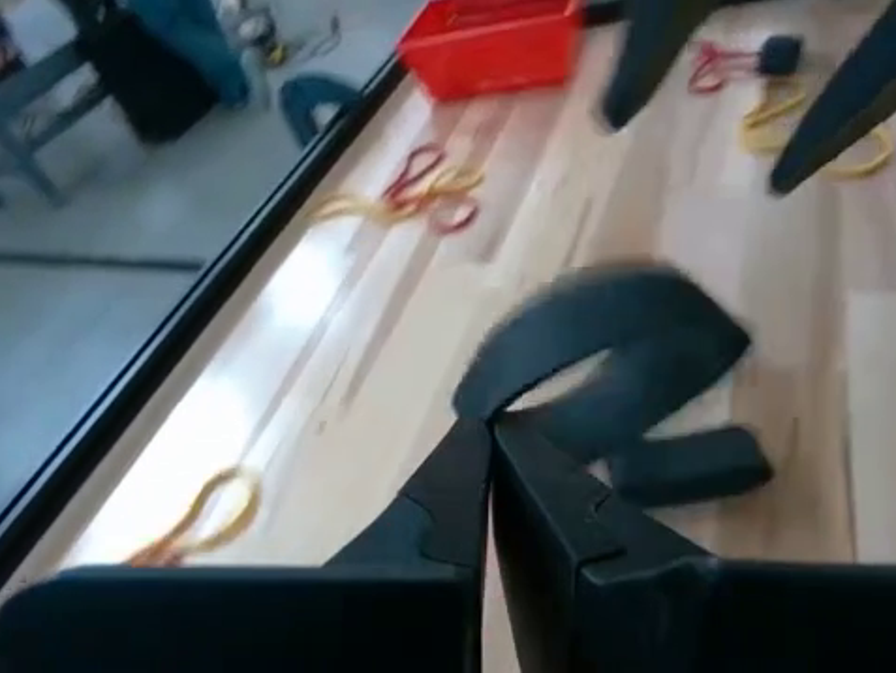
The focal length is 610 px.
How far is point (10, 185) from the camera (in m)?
3.425
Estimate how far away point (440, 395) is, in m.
0.306
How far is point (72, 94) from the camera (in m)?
3.308
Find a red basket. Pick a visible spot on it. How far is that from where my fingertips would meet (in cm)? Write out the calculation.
Where the fingertips would meet: at (492, 446), depth ≈ 11.0 cm
Red basket: at (493, 49), depth ≈ 48.4 cm
Ahead = object depth − fingertip depth = 48.4 − 11.0 = 37.4 cm
Right of the fingertips ≈ 3.6 cm
Down from the fingertips ≈ -25.1 cm
Straight-line distance = √(ahead² + right² + down²) = √(37.4² + 3.6² + (-25.1)²) = 45.2 cm
